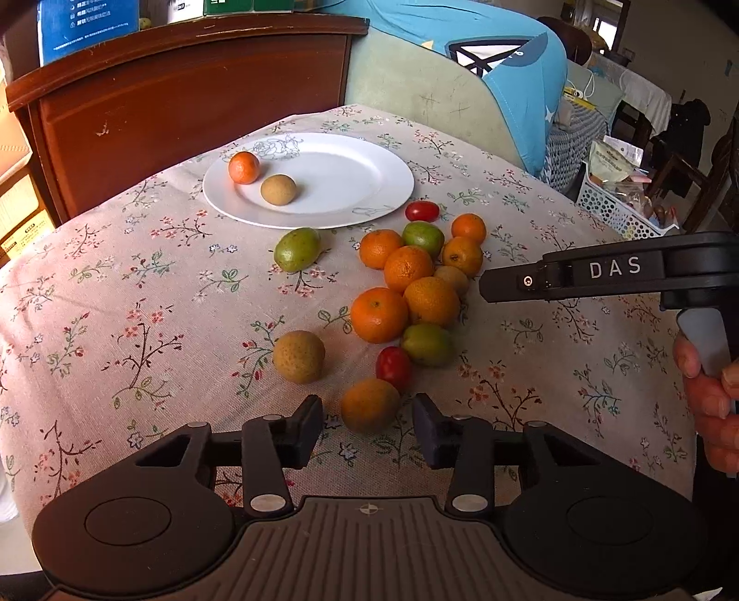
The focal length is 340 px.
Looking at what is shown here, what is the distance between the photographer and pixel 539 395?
0.629 ft

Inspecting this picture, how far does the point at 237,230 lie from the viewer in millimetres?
258

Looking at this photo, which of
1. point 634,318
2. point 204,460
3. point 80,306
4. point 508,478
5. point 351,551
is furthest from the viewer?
point 634,318

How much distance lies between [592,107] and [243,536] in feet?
6.27

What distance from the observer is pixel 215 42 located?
260mm

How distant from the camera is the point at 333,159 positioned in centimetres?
35.0

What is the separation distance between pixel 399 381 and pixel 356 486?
58mm

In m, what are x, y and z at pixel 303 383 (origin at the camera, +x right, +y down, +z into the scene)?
(-0.034, 0.032, 0.170)

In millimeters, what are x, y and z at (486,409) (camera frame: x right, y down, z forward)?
(65, 51, 182)

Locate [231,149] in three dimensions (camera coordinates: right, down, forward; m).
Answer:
(-0.166, -0.202, 0.350)

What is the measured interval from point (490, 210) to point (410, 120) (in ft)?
0.79

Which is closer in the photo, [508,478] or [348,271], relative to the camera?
[508,478]

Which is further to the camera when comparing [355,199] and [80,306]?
[355,199]

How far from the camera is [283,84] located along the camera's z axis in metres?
0.38

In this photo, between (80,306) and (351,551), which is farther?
(80,306)

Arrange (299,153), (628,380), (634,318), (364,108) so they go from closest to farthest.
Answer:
1. (628,380)
2. (634,318)
3. (299,153)
4. (364,108)

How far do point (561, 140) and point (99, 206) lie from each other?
82.3 centimetres

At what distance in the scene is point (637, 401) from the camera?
200 millimetres

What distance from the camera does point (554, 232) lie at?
31.4 centimetres

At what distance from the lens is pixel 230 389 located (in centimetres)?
17.0

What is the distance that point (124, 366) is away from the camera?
0.17m

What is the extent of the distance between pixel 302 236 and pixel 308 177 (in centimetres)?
12.6

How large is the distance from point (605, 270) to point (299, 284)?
18.4 centimetres
